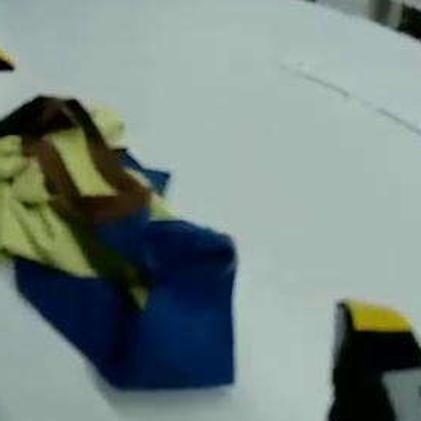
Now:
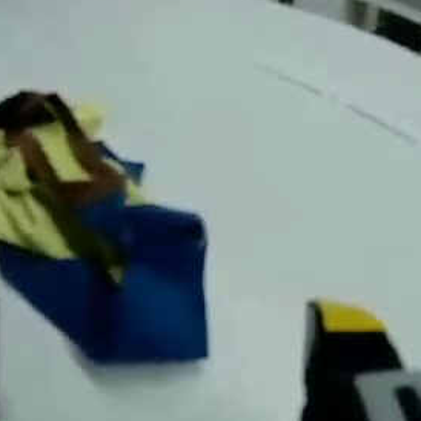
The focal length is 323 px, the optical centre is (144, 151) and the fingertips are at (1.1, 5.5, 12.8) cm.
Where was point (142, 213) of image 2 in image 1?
[168, 230]
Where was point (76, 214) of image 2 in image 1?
[97, 230]
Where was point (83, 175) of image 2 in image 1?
[105, 189]
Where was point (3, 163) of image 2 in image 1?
[21, 173]
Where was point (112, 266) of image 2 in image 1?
[136, 287]
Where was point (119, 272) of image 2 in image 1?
[143, 295]
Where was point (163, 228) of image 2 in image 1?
[191, 249]
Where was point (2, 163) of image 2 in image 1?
[19, 173]
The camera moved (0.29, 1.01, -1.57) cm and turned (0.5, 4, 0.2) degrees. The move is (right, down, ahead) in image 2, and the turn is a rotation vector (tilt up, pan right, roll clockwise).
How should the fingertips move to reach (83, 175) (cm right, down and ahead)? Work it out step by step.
Same point in image 1: (105, 189)
Lens distortion: small
Without the rotation = (105, 189) rotated by (-0.5, -4, -0.2) degrees = (82, 192)
Parallax in y = 192 − 175 = 17 px
Pixels from centre = 192 − 151 = 41 px
Depth = (focal length × move down − pixels from centre × move ahead) ÷ parallax = (323 × 1.01 − 41 × (-1.57)) ÷ 17 = (326.23 − (-64.37)) ÷ 17 = 390.6 ÷ 17 = 23.0 cm
Right of the camera = (x − centre x) × depth ÷ focal length = (83 − 144) × 23.0 ÷ 323 = -4.3 cm
Down from the camera = (y − centre y) × depth ÷ focal length = (175 − 151) × 23.0 ÷ 323 = 1.7 cm
From the fingertips = (right, down, depth) − fingertips = (-4.3, 1.7, 23.0) − (1.1, 5.5, 12.8) = (-5.4, -3.8, 10.2) cm
Would closing now pinch that exact spot? no
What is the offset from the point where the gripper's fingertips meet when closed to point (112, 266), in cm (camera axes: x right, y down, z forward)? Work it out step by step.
Same point in image 1: (136, 287)
Lens distortion: too large to triangulate
Estimated depth ≈ 19.6 cm
Right of the camera ≈ -2.0 cm
Down from the camera ≈ 7.3 cm
From the fingertips = (right, down, depth) − fingertips = (-2.0, 7.3, 19.6) − (1.1, 5.5, 12.8) = (-3.1, 1.8, 6.8) cm
Would closing now pinch that exact spot? no
